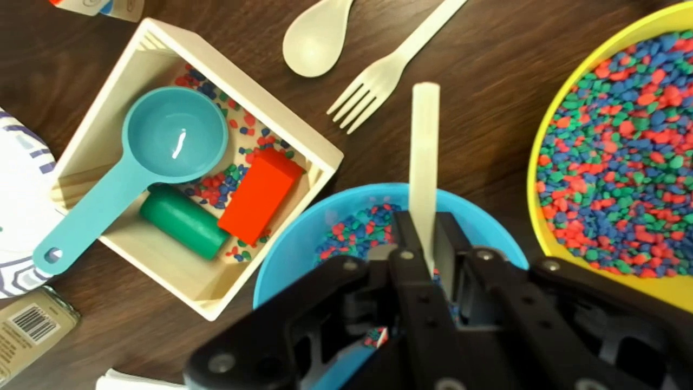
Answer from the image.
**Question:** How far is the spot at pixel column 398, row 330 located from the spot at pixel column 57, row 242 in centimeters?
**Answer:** Around 23.8 cm

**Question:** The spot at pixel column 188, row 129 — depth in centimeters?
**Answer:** Around 26.3 cm

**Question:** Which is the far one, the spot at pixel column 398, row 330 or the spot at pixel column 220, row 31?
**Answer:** The spot at pixel column 220, row 31

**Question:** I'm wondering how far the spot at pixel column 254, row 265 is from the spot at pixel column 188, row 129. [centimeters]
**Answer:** Around 10.1 cm

